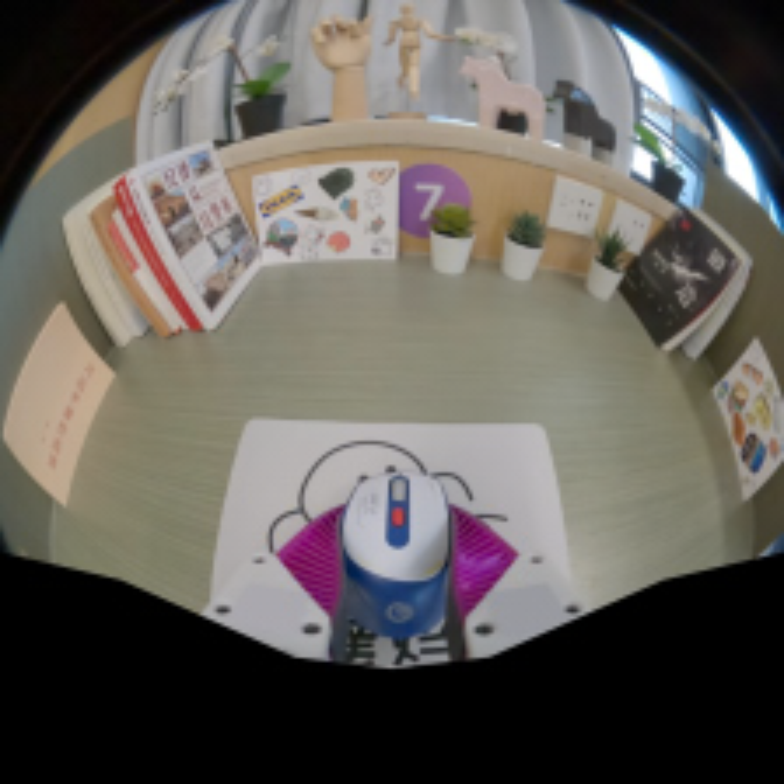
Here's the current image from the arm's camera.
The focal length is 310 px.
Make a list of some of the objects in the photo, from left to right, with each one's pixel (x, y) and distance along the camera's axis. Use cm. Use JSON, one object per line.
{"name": "book", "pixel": [180, 208], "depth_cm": 23.9}
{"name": "sticker sheet", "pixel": [323, 211], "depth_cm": 36.8}
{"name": "purple round sign", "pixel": [425, 187], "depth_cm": 34.6}
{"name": "small potted succulent", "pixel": [453, 243], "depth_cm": 35.3}
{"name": "small potted succulent", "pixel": [523, 239], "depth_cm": 35.7}
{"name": "small potted succulent", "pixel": [607, 271], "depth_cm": 34.4}

